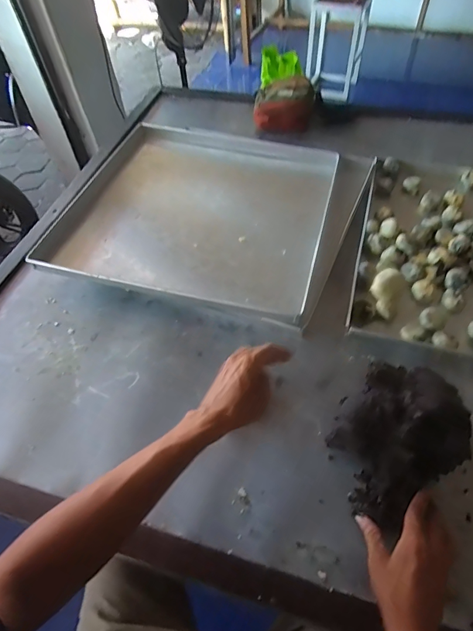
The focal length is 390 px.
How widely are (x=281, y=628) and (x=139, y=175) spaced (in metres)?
0.88

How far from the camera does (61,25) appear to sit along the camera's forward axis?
1.31 meters

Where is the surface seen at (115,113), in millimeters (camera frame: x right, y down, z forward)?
(-497, -828, 1601)

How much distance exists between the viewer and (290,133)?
1.03m

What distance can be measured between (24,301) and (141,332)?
24.2 cm

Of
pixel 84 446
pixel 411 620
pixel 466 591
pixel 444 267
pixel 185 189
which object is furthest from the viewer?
pixel 185 189

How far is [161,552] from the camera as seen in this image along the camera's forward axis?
17.97 inches

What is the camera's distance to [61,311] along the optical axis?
712 millimetres

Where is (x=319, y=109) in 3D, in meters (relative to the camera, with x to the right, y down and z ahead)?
(0.229, -0.567, 1.065)

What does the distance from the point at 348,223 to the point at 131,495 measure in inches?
24.09

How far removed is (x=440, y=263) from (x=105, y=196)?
0.68 metres

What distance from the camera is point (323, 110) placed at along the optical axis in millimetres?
1068

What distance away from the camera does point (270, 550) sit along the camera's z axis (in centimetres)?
46.8

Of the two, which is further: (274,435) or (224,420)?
(274,435)

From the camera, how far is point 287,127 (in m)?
1.02

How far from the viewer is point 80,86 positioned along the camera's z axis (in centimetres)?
146.2

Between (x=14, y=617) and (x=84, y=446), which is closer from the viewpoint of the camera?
(x=14, y=617)

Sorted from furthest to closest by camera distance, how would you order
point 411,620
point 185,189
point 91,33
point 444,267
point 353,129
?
1. point 91,33
2. point 353,129
3. point 185,189
4. point 444,267
5. point 411,620

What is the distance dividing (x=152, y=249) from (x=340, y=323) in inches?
14.96

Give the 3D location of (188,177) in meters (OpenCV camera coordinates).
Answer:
(-0.108, -0.310, 0.872)

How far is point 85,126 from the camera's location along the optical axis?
157.2 cm

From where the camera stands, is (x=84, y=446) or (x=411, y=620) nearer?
(x=411, y=620)

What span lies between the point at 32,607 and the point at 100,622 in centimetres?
25.5
